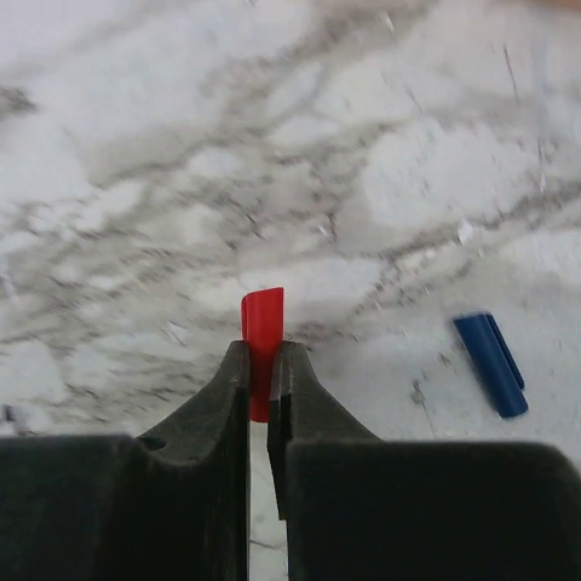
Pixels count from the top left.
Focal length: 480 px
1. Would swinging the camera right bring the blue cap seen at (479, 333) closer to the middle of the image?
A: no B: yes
B: yes
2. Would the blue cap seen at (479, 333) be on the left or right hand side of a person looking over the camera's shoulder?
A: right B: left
A: right
